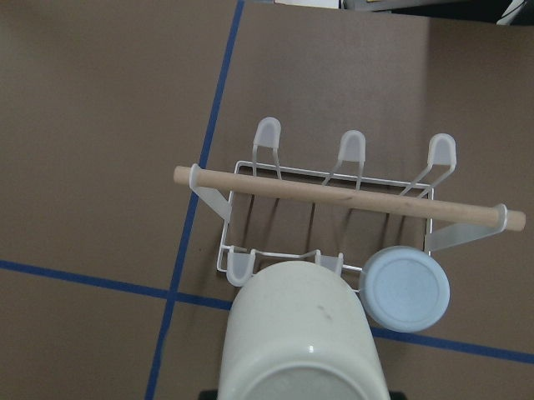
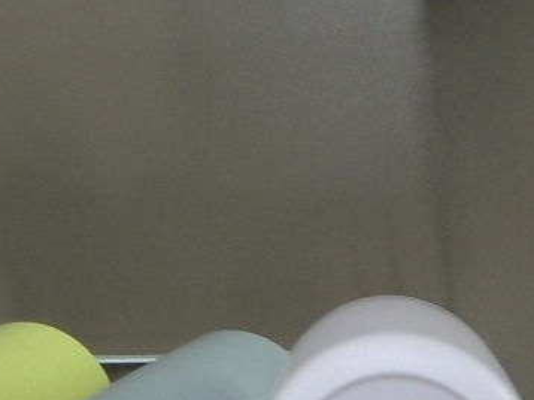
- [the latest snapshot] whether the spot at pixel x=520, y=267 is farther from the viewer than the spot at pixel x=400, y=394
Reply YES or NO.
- YES
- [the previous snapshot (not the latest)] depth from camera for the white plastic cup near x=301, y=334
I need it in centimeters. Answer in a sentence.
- Its depth is about 12.9 centimeters.
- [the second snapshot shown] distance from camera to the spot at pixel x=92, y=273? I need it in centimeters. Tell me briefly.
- Close to 35.5 centimeters.
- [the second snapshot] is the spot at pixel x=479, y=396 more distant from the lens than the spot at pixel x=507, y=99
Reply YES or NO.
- NO
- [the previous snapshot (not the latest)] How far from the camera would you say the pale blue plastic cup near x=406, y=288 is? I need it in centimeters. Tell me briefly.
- Estimated at 27.1 centimeters.
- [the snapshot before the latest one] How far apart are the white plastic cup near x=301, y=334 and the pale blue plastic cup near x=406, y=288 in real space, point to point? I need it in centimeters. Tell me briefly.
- 16.8 centimeters
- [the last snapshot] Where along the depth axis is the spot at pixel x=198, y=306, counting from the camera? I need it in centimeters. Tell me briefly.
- Looks like 34.6 centimeters.
